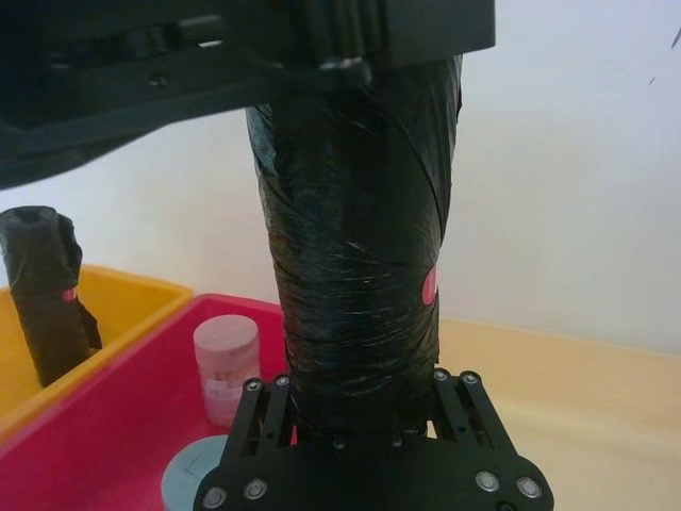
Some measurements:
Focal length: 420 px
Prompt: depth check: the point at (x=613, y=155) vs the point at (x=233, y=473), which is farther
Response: the point at (x=613, y=155)

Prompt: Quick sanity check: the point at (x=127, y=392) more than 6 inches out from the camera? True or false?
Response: true

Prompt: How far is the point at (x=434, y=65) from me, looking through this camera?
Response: 3.3 inches

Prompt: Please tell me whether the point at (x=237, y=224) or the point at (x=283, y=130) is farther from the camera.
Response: the point at (x=237, y=224)

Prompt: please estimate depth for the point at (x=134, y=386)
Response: 12.8 inches

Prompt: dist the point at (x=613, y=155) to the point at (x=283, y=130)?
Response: 14.1 inches

